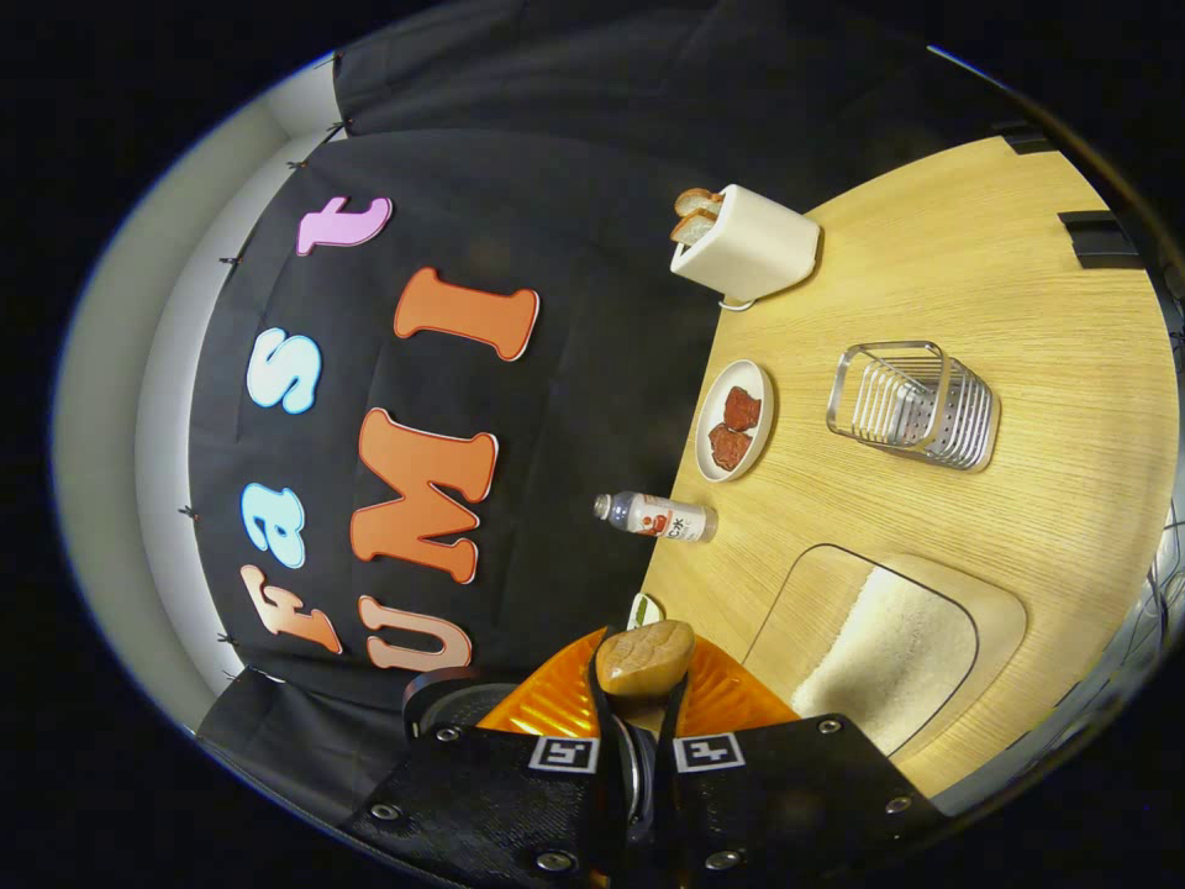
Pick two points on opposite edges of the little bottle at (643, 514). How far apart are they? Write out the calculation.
True size: about 19.4 cm
Edge pixels: (593, 504), (713, 528)
Size in the image = sqrt((713 - 593)^2 + (528 - 504)^2) = 122 px
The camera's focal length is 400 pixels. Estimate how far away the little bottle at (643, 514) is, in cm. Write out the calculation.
Depth = focal length * true size / size in the image = 400 * 19.4 / 122 = 63.6 cm
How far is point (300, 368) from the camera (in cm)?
63.8
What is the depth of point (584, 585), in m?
0.881
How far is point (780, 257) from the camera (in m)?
0.440
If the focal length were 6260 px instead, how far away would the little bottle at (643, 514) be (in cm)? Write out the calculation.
Depth = focal length * true size / size in the image = 6260 * 19.4 / 122 = 995.4 cm
